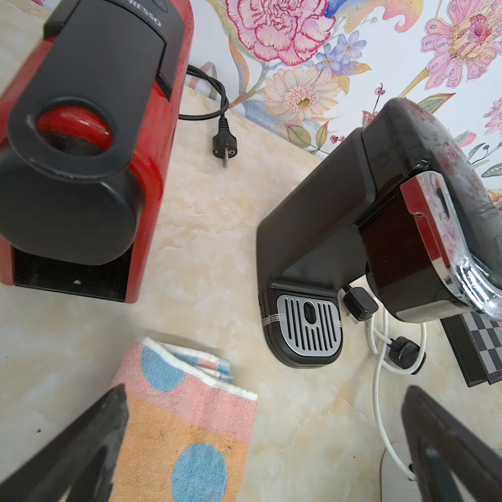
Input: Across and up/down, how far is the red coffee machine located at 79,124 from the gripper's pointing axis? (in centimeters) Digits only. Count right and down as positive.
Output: (-7.7, -7.7)
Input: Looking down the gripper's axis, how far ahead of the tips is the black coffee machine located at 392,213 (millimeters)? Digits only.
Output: 157
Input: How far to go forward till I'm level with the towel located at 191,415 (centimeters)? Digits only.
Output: 8.3
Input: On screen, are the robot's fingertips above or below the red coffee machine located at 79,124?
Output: Below.
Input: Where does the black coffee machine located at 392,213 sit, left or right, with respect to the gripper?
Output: right
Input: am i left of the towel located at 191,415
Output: No.
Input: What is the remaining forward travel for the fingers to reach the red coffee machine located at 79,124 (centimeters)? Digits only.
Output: 6.1
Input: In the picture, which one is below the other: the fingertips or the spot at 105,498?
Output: The spot at 105,498.
